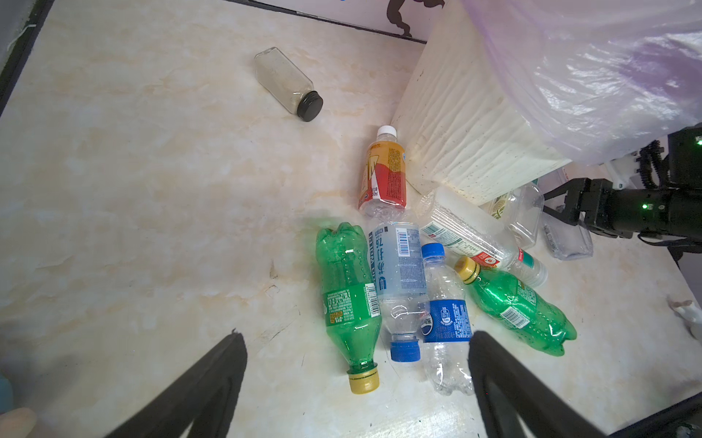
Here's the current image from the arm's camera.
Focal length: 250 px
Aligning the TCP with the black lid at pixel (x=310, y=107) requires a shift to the left.
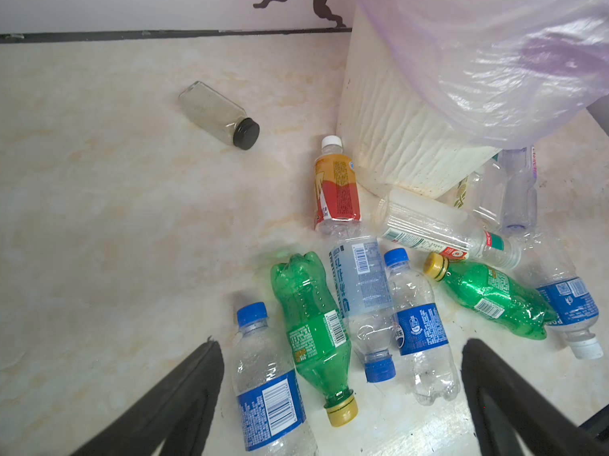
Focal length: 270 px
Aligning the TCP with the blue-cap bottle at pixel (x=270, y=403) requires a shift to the left.
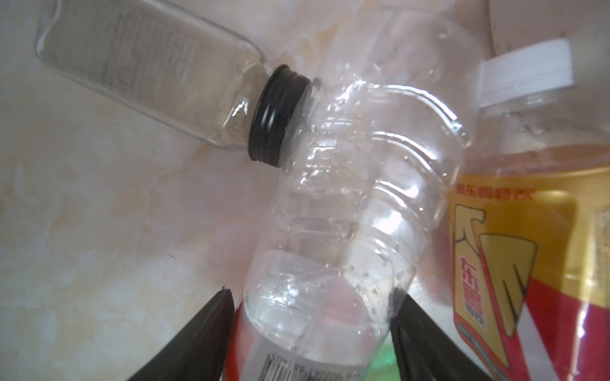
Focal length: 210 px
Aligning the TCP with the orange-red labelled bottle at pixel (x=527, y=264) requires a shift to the right.
